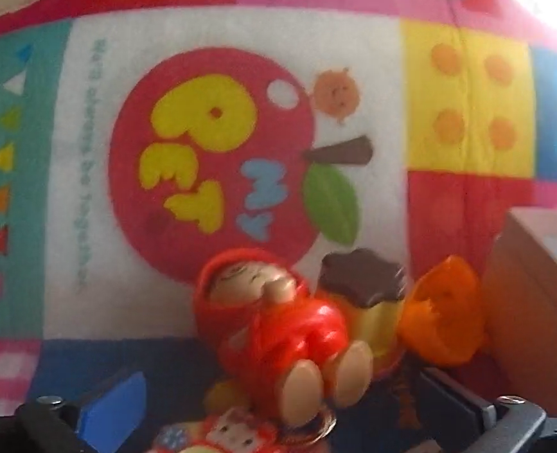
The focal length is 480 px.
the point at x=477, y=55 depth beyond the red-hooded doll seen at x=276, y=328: 0.121 meters
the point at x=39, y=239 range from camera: 0.228 meters
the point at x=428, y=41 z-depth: 0.278 meters
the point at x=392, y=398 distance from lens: 0.197 meters
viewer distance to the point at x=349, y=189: 0.266 meters
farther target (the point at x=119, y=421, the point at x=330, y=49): the point at x=330, y=49
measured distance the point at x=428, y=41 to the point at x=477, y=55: 0.036 meters
